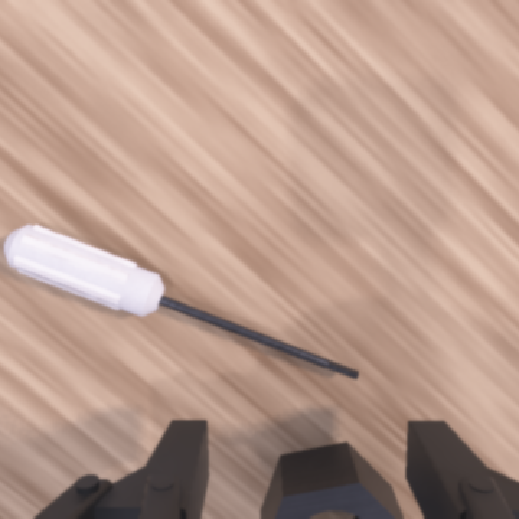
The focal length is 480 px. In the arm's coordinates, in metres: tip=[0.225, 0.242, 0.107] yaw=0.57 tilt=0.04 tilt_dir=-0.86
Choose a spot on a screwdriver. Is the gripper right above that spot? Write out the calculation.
Screwdriver: at (121, 284)
Where the gripper would land: (299, 399)
Gap right in the picture ~ -0.050 m
Gap up in the picture ~ 0.042 m
Picture right, in the arm's axes = (cos(yaw), sin(yaw)) = (cos(0.57), sin(0.57)) = (0.842, 0.540)
Picture up, in the arm's axes = (-sin(yaw), cos(yaw)) = (-0.540, 0.842)
Move = gap right * picture right + gap up * picture up = -0.050 * (0.842, 0.540) + 0.042 * (-0.540, 0.842) = (-0.065, 0.008) m
Target = tip + move = (0.225, 0.242) + (-0.065, 0.008) = (0.160, 0.250) m
Distance to move = sqrt((-0.065)**2 + 0.008**2) = 0.065 m
Lined up (within 0.02 m)? 0.065 >= 0.02, so no
